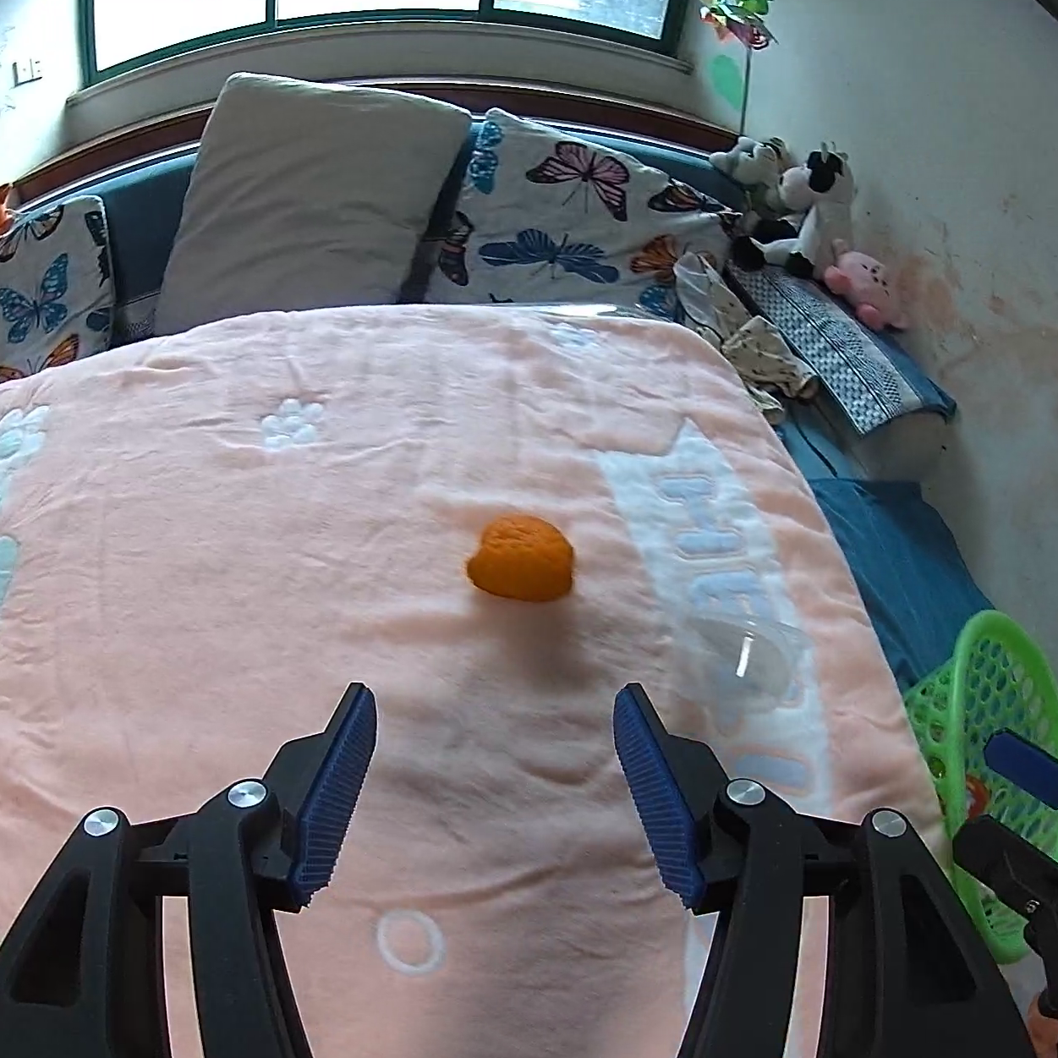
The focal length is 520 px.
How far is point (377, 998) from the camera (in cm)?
14.0
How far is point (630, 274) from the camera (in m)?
0.863
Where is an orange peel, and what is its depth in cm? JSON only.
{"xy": [520, 559], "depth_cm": 22.8}
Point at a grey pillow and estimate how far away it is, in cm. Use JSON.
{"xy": [315, 191], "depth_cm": 71.0}
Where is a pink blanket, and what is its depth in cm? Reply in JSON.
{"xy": [239, 580], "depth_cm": 23.0}
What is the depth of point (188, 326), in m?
0.795
